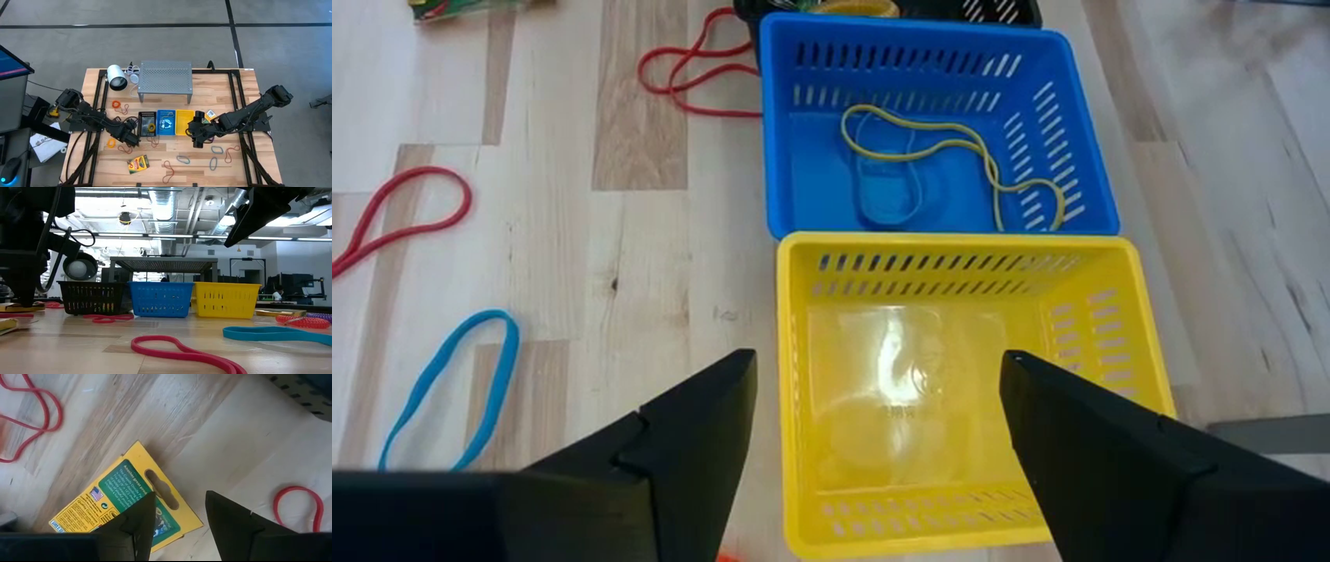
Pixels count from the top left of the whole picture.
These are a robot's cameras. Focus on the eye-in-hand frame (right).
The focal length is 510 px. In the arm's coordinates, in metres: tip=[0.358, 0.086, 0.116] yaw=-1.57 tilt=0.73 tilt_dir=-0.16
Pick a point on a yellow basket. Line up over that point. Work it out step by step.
Yellow basket: pixel (958, 267)
Going straight down, the gripper lands at: (814, 424)
Error right in the picture ≈ 0.058 m
Error up in the picture ≈ 0.063 m
Picture right, in the arm's axes = (cos(yaw), sin(yaw)) = (cos(-1.57), sin(-1.57)) = (0.001, -1.000)
Picture up, in the arm's axes = (-sin(yaw), cos(yaw)) = (1.000, 0.001)
Move = error right * picture right + error up * picture up = 0.058 * (0.001, -1.000) + 0.063 * (1.000, 0.001) = (0.063, -0.058) m
New position = tip + move = (0.358, 0.086) + (0.063, -0.058) = (0.421, 0.028) m
Length of the move = sqrt(0.063^2 + (-0.058)^2) = 0.086 m
Lined up already (within 0.02 m)? 0.086 >= 0.02, so no
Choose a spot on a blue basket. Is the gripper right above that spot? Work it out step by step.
Blue basket: pixel (917, 57)
Going straight down, the gripper lands at: (814, 424)
Error right in the picture ≈ 0.045 m
Error up in the picture ≈ 0.174 m
Picture right, in the arm's axes = (cos(yaw), sin(yaw)) = (cos(-1.57), sin(-1.57)) = (0.001, -1.000)
Picture up, in the arm's axes = (-sin(yaw), cos(yaw)) = (1.000, 0.001)
Move = error right * picture right + error up * picture up = 0.045 * (0.001, -1.000) + 0.174 * (1.000, 0.001) = (0.174, -0.045) m
New position = tip + move = (0.358, 0.086) + (0.174, -0.045) = (0.532, 0.041) m
Length of the move = sqrt(0.174^2 + (-0.045)^2) = 0.180 m
Lined up (within 0.02 m)? 0.180 >= 0.02, so no
